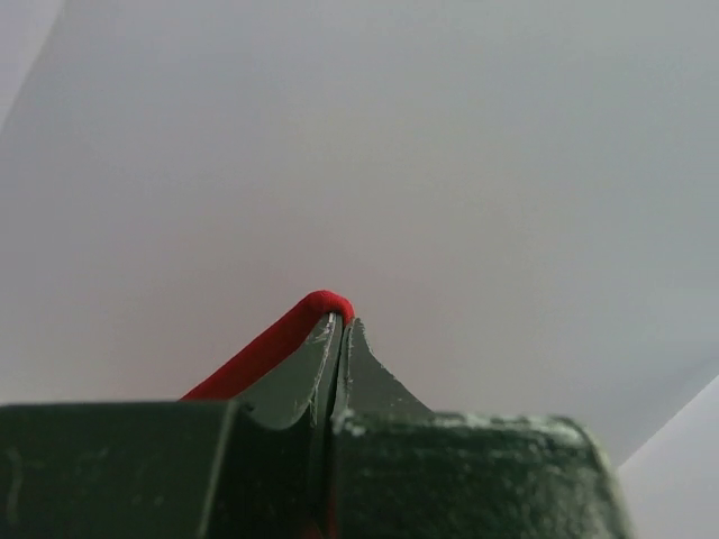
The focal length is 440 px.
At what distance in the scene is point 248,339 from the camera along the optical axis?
24.96 inches

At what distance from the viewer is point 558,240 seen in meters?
0.64

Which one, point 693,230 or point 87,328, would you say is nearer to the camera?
point 87,328

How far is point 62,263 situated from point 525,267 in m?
0.62

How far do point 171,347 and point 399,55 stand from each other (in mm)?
483

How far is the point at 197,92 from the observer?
1.589ft

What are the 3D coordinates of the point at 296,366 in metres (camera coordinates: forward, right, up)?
(0.096, -0.013, -0.020)

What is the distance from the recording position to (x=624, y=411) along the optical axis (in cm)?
83.5

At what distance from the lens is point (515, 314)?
2.262 feet

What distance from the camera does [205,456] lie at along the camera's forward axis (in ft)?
0.11

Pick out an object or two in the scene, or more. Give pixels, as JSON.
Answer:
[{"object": "red hem", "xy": [270, 349]}]

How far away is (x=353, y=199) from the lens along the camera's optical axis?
574 mm

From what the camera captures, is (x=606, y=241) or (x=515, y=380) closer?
(x=606, y=241)

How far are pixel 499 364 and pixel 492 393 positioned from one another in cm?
6.0

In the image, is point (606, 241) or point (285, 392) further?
point (606, 241)

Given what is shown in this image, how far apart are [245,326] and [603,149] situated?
548 millimetres

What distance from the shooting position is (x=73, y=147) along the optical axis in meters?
0.49

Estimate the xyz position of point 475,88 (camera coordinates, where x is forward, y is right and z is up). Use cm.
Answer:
(53.3, 14.4, 22.6)
